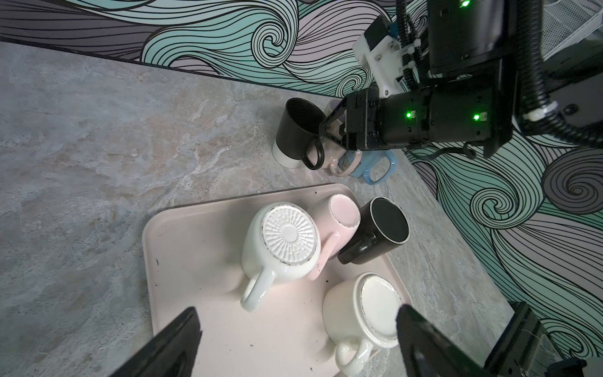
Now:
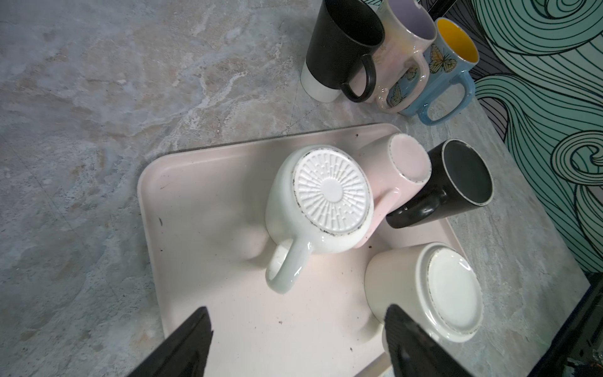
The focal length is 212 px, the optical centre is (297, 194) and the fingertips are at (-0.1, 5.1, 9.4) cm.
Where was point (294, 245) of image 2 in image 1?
[261, 274]
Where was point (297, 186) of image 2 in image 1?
[265, 231]
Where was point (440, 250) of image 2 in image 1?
[371, 277]
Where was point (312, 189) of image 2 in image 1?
[275, 233]
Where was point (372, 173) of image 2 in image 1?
[320, 221]
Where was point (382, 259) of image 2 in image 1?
[334, 289]
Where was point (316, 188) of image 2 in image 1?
[278, 232]
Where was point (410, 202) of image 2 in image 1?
[351, 242]
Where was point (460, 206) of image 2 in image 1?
[387, 245]
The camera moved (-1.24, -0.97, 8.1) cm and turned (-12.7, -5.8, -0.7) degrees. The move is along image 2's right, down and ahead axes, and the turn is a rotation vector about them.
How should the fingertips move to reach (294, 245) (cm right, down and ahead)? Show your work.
In image 1: (261, 274)
Lens distortion: small, but non-square pixels can throw off triangulation
Depth by eye ≈ 16.2 cm
Right of the camera ≈ -0.2 cm
Down from the camera ≈ 3.7 cm
Offset = (right, down, depth) - fingertips = (-0.2, 3.7, 16.2) - (-0.1, 5.1, 9.4) = (-0.1, -1.4, 6.8) cm
Between the fingers? no
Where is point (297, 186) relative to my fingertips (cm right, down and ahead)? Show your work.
In image 1: (265, 231)
Lens distortion: small, but non-square pixels can throw off triangulation
Depth by eye ≈ 16.7 cm
Right of the camera = (x - centre x) · depth / focal length = (297 - 297) · 16.7 / 212 = 0.0 cm
Down from the camera = (y - centre y) · depth / focal length = (186 - 194) · 16.7 / 212 = -0.6 cm
Offset = (right, down, depth) - fingertips = (0.0, -0.6, 16.7) - (-0.1, 5.1, 9.4) = (0.1, -5.7, 7.3) cm
Between the fingers? no
